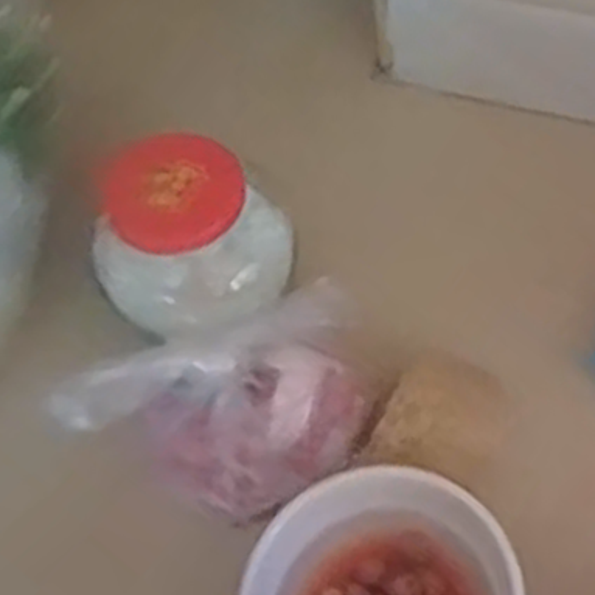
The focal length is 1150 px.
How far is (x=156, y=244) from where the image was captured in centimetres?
54.4

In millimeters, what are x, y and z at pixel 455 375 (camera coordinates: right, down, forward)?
(76, 37, 555)

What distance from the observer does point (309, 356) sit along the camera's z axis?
0.570 metres

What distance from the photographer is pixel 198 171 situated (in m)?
0.555

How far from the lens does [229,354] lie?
56.2 cm

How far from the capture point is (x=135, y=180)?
0.559 m

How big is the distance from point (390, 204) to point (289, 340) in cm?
20.6

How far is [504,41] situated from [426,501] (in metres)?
0.290

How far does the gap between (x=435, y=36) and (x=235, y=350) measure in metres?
0.240

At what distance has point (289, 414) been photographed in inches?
21.52

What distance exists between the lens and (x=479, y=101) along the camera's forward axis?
70.6 centimetres

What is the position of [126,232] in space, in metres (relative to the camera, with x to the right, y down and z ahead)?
(-0.078, -0.031, 0.545)

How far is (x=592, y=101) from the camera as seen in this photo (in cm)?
65.9

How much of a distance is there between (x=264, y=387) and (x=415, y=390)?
70 millimetres

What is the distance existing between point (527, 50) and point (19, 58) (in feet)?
0.936

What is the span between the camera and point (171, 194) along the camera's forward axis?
21.79 inches

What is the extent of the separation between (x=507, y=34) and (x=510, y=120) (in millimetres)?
58

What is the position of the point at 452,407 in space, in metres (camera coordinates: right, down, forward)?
(0.073, 0.051, 0.544)
